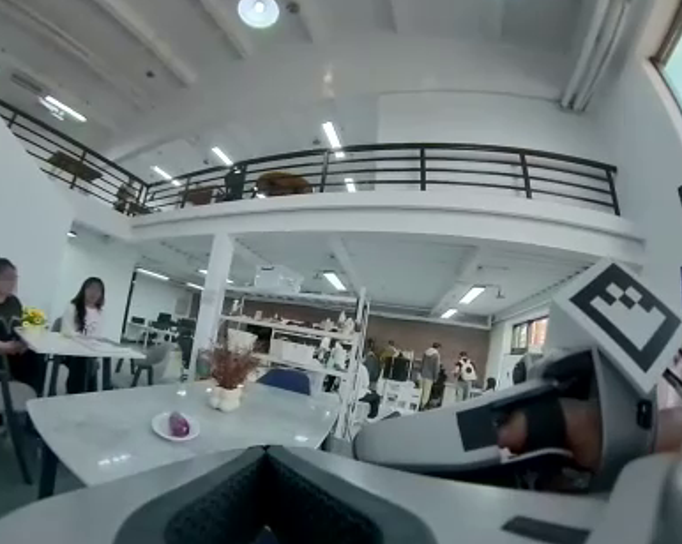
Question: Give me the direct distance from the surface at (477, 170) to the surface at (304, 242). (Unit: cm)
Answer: 275.6 cm.

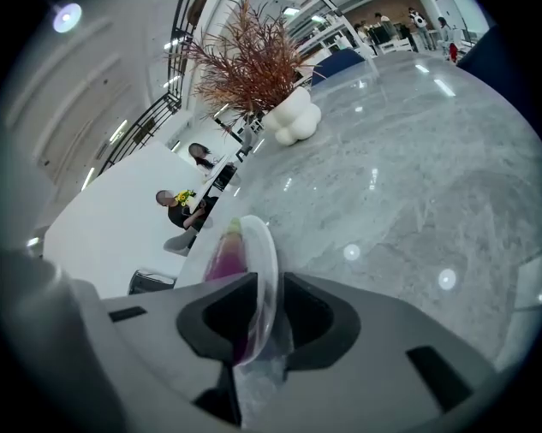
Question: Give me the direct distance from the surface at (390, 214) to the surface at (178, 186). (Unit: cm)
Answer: 300.6 cm.

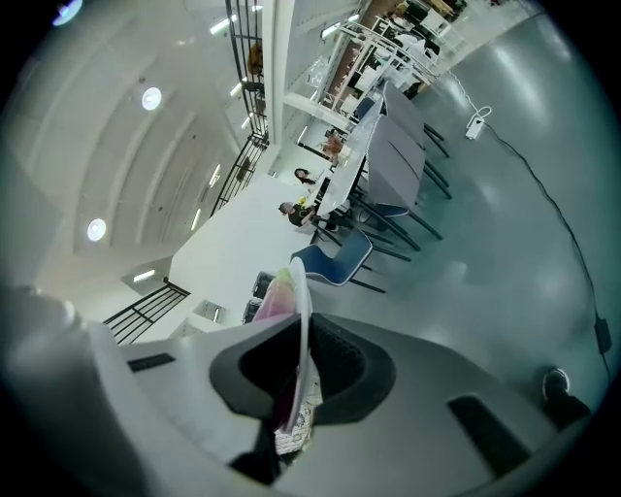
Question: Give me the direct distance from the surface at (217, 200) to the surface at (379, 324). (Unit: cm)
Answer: 613.5 cm.

